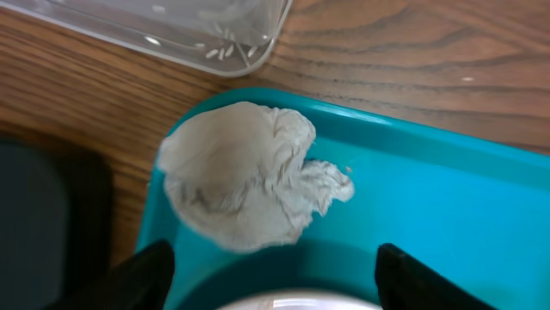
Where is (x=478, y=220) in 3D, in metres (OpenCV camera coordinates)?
(0.105, 0.033, 0.144)

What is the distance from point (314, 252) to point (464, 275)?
0.080 m

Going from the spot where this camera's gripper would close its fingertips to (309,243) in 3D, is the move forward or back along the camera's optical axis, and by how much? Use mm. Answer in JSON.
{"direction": "forward", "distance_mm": 50}

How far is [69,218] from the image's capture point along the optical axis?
107 mm

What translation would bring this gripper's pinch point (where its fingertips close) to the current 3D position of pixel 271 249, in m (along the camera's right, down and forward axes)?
(-0.002, 0.015, 0.050)

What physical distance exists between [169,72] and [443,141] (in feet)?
0.452

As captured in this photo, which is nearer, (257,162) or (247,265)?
(257,162)

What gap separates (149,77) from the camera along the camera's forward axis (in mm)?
143

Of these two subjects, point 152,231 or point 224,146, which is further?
point 152,231

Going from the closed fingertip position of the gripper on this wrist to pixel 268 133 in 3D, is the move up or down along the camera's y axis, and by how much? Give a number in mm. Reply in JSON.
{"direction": "up", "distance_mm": 42}

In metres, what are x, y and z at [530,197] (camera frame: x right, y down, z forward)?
(0.131, 0.022, 0.142)

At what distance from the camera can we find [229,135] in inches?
4.20

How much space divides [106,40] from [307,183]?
124 millimetres

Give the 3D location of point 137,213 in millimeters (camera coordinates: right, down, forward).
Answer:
(-74, 31, 148)

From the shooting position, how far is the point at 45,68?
5.63 inches

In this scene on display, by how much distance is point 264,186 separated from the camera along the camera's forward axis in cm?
10.8

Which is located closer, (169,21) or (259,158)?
(259,158)

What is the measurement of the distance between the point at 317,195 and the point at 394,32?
0.298ft

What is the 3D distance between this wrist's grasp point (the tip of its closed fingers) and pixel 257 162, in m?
0.034

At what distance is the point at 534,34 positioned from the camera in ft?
0.455

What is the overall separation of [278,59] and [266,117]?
4.4 centimetres

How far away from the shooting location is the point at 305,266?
146 mm

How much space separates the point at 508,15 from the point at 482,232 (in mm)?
111

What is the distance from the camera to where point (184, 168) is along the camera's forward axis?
0.106 metres

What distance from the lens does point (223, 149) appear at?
106 millimetres
